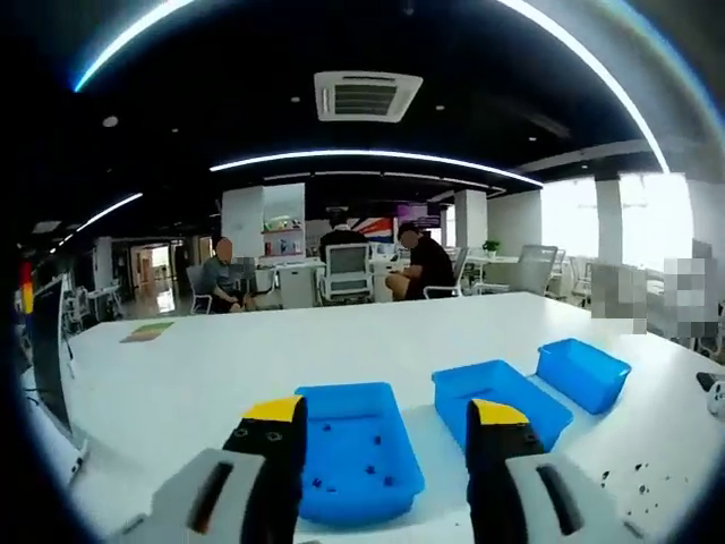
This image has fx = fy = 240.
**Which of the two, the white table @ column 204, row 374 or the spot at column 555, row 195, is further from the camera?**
the spot at column 555, row 195

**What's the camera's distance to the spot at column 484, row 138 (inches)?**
roughly 110.0 in

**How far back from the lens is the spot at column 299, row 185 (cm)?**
roughly 357.6 cm

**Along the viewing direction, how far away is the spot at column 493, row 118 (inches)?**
roughly 85.5 in

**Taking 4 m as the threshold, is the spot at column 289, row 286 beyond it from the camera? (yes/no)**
no

